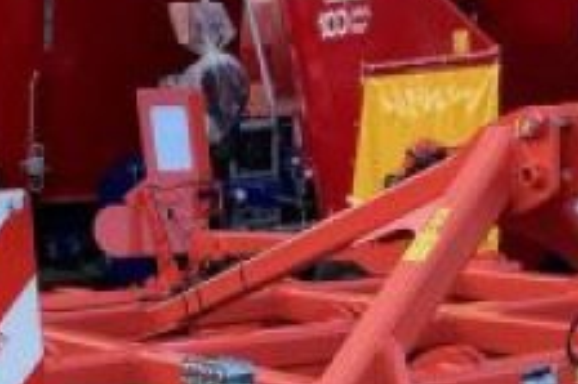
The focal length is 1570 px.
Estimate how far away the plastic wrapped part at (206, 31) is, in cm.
755.1
